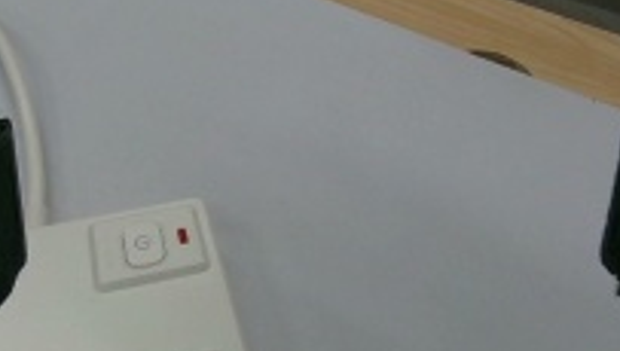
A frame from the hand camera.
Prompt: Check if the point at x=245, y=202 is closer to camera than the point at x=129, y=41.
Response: yep

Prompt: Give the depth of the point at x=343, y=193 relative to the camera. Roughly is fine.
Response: 0.28 metres

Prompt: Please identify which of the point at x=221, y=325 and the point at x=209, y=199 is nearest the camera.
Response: the point at x=221, y=325

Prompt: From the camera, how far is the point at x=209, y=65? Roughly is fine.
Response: 0.33 metres

